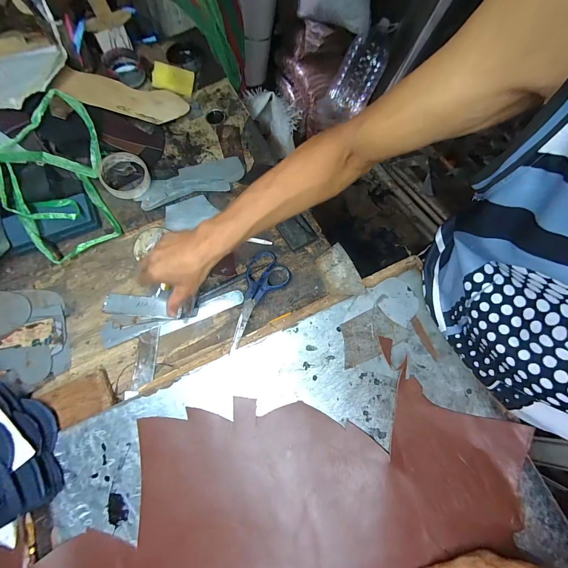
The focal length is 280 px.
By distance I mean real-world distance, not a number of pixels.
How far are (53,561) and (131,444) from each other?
149 millimetres

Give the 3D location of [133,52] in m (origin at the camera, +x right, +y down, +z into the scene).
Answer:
(-0.330, -0.507, 0.623)

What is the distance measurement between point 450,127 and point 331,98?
1.359m

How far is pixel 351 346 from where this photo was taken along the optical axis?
0.443m

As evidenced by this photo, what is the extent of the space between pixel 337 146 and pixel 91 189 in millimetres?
482

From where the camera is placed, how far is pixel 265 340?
44.8cm

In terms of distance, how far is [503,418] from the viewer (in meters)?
0.418

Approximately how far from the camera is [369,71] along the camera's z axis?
1.318 metres

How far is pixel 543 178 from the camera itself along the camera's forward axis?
198 millimetres

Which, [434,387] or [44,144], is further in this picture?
[44,144]

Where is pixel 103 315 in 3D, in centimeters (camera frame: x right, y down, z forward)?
(-30.3, 5.2, 47.6)

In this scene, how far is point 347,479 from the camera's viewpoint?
1.297 ft

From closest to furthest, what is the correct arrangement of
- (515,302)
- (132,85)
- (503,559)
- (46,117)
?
1. (515,302)
2. (503,559)
3. (46,117)
4. (132,85)

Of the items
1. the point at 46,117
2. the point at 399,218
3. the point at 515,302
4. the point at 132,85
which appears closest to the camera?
the point at 515,302

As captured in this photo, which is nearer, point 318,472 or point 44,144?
point 318,472

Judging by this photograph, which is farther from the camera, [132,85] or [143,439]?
[132,85]

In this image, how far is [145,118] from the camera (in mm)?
580

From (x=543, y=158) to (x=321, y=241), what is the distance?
1.160 feet

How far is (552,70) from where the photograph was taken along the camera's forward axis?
0.172m

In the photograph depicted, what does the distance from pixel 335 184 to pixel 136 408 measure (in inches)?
16.80

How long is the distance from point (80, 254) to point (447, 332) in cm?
61.1

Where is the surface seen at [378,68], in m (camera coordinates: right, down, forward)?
(0.442, -1.007, 1.326)

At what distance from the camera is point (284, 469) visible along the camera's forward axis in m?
0.398
